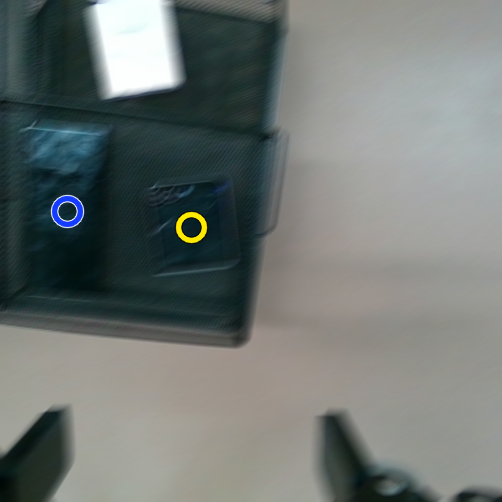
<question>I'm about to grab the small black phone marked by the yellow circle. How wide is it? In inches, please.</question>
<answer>2.8 in</answer>
